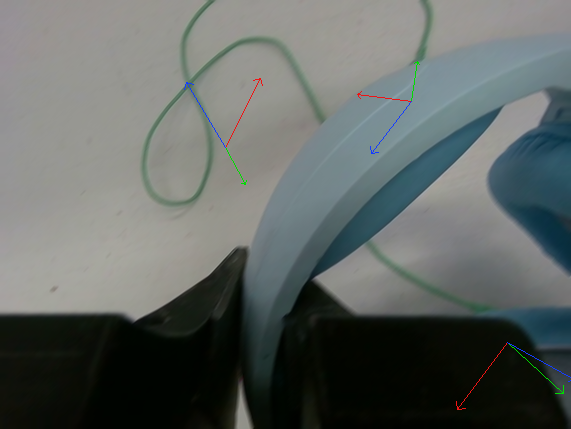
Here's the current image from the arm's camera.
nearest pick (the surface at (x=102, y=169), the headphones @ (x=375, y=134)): The headphones @ (x=375, y=134)
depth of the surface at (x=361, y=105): 3.5 inches
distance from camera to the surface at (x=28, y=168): 14.4 inches
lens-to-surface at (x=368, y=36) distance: 11.9 inches
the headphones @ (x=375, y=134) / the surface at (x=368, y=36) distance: 10.6 inches
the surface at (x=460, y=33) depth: 11.3 inches
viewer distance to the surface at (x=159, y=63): 13.4 inches
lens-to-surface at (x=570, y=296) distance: 10.3 inches
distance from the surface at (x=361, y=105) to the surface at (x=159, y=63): 12.3 inches
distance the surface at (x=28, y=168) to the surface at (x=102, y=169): 3.5 inches
